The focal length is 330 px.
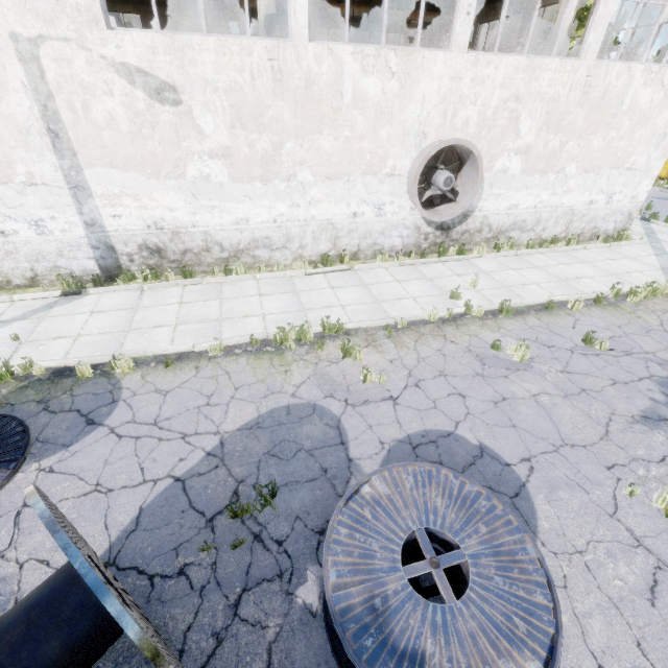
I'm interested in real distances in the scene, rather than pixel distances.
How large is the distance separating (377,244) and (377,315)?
11.9ft

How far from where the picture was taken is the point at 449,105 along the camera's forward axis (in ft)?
29.8

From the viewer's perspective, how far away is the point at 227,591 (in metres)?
3.63

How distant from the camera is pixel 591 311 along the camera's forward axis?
342 inches

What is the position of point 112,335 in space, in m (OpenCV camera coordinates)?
(-4.88, 0.03, 7.35)

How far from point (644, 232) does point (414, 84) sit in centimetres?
1268

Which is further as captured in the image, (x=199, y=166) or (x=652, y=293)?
(x=652, y=293)

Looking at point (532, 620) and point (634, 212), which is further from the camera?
point (634, 212)

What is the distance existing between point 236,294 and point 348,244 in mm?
3928

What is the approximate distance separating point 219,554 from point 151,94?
29.7 feet

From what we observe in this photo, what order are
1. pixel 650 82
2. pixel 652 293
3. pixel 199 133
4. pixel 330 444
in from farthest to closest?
pixel 650 82 > pixel 652 293 > pixel 199 133 > pixel 330 444

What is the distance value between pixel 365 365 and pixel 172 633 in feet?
14.5

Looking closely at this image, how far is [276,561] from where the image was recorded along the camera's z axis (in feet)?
12.7

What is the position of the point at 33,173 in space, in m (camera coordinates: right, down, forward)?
(-6.88, -3.67, 7.66)

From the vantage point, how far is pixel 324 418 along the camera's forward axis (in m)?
5.61

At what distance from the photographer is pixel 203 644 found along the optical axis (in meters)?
3.27

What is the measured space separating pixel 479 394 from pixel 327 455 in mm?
3092

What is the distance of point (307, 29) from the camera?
24.5 ft

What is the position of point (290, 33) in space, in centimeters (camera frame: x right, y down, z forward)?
(-98, -678, 755)

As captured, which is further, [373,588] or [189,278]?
[189,278]

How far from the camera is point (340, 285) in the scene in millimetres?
9555

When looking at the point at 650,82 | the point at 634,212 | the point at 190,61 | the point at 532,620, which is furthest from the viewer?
the point at 634,212

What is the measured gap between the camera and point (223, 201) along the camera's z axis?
9016 millimetres
